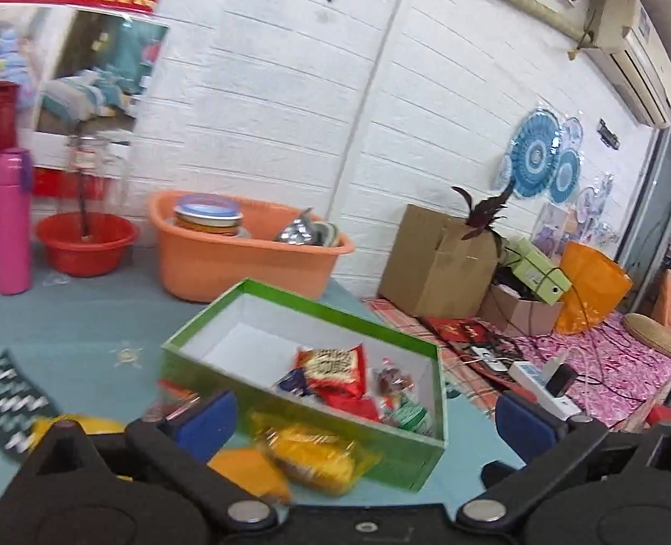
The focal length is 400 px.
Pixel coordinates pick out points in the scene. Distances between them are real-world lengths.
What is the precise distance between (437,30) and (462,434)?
2.810 ft

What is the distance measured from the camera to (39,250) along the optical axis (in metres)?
0.55

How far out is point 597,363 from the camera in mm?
1028

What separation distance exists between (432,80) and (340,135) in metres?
0.28

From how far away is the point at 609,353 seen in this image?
1.14 metres

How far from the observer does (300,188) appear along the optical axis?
0.83 m

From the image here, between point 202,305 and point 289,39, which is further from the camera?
point 289,39

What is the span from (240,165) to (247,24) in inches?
10.93

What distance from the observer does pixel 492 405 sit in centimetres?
66.7

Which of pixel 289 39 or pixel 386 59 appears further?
pixel 386 59

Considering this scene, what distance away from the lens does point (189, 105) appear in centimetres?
64.5

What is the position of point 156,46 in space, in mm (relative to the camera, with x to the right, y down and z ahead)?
(-306, -384, 546)

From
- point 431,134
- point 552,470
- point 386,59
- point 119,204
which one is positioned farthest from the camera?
point 431,134

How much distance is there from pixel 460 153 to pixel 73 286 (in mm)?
931

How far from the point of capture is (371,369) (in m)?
0.52

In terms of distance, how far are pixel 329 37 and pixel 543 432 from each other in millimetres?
804

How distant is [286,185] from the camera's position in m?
0.81

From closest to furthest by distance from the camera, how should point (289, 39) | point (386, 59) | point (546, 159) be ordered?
point (289, 39)
point (386, 59)
point (546, 159)

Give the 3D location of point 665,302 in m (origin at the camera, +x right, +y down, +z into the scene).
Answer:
(2.189, 0.157, 1.982)

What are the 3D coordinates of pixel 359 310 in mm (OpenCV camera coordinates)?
(43, 68, 715)

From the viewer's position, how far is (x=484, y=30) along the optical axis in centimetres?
84.8

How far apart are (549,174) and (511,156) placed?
0.24 metres

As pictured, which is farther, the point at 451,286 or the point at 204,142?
the point at 451,286
